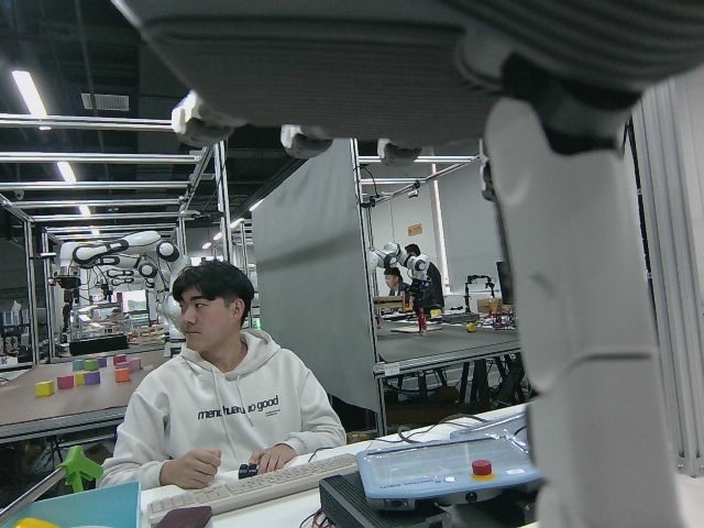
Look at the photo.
Prompt: Give me the direct distance from the surface at x=337, y=429 to the surface at x=475, y=496. (in mm) A rough figure will do.
Response: Approx. 780 mm

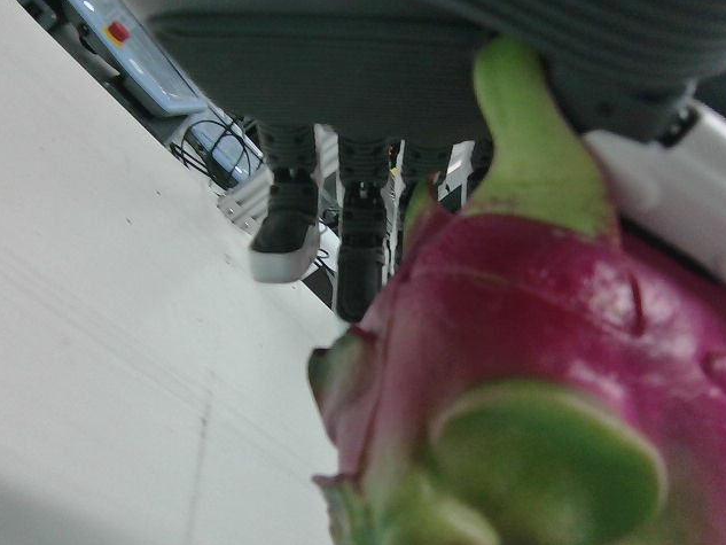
Prompt: Give me the direct distance from the surface at x=244, y=309 to the surface at x=304, y=259. (in mm) A rough figure will do.
Response: Approx. 494 mm

